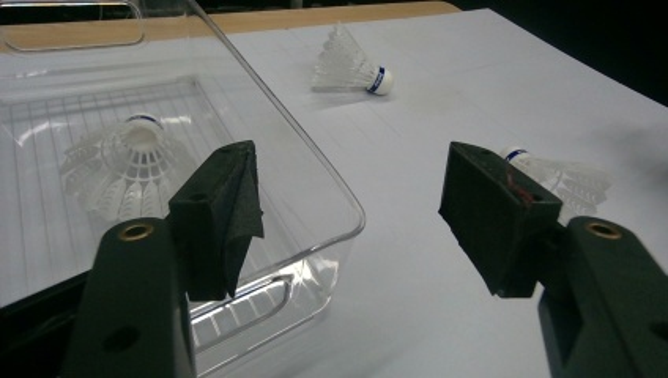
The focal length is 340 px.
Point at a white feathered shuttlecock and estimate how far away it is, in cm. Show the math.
Location: (128, 166)
Edges: (90, 210), (164, 131)
Apparent size = √((164 - 90)² + (210 - 131)²) = 108 px
Actual size ≈ 6.7 cm
Distance = focal length × actual size / apparent size = 340 × 6.7 / 108 = 21.1 cm
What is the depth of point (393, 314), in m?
0.194
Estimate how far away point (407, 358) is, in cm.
17.9
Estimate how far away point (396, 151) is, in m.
0.296
